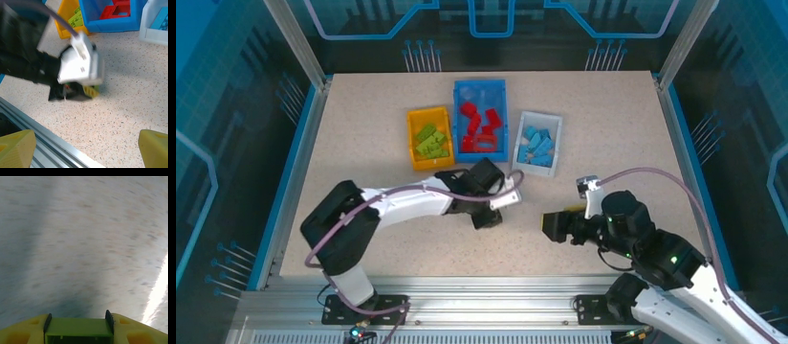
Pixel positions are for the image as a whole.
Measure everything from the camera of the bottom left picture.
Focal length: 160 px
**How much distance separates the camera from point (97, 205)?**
5.0 in

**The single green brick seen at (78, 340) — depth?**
3.0 in

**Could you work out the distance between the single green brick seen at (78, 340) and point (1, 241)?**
3.9 in

